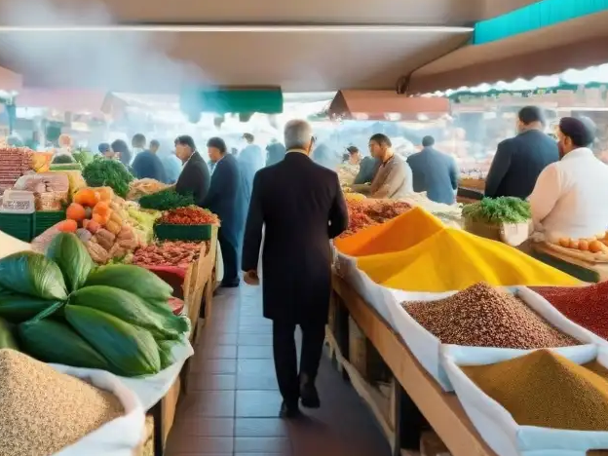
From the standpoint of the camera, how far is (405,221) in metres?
4.32

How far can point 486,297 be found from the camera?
266 cm

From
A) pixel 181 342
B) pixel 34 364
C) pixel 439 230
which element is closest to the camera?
pixel 34 364

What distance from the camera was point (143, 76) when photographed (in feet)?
37.0

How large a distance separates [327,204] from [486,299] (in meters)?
1.54

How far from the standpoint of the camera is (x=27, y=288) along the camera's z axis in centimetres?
203

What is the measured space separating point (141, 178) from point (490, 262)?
603 centimetres

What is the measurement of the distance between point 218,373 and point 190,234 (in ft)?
3.91

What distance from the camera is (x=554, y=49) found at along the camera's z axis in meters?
5.79

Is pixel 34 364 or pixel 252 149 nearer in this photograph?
pixel 34 364

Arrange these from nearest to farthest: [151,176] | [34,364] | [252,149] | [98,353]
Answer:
1. [34,364]
2. [98,353]
3. [151,176]
4. [252,149]

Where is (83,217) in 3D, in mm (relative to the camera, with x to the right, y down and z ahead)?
(-1281, -58, 4074)

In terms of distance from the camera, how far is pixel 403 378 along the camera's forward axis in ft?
8.99

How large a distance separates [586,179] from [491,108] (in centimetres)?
767

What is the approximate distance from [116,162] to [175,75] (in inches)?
238

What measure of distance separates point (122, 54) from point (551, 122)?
647 cm

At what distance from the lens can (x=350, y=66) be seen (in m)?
11.7

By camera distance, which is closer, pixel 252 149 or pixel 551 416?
pixel 551 416

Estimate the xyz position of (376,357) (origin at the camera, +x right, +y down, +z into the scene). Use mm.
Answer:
(368, 662, 3781)

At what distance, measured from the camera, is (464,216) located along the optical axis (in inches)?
212

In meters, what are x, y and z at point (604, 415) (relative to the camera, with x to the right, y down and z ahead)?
(0.70, 0.44, 1.78)

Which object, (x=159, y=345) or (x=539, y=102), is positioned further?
(x=539, y=102)

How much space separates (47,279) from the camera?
207 centimetres
